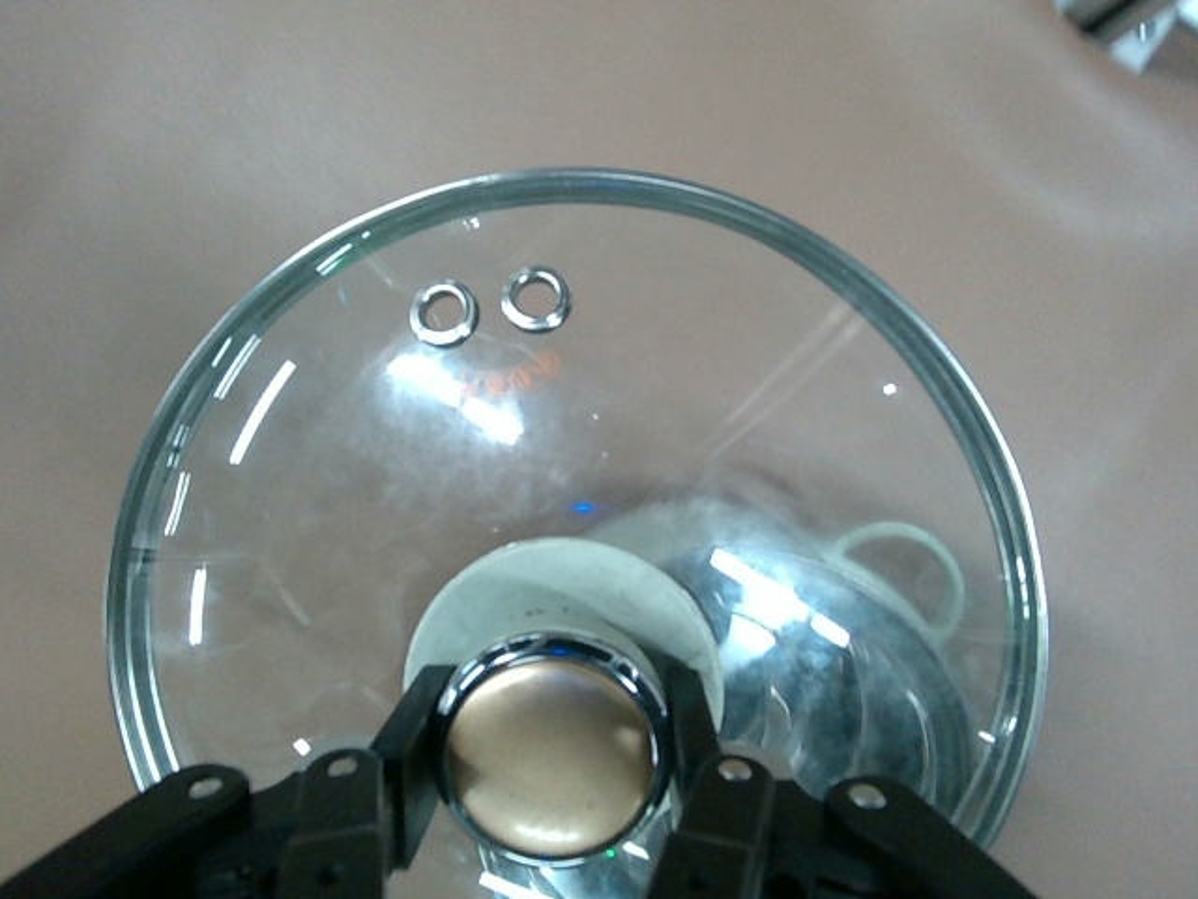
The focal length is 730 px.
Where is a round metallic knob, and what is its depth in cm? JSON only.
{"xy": [551, 738], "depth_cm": 12.5}
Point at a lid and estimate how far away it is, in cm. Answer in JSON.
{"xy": [854, 532], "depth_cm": 19.7}
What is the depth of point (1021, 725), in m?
0.165
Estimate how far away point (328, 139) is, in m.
0.430
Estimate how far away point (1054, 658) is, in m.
0.463
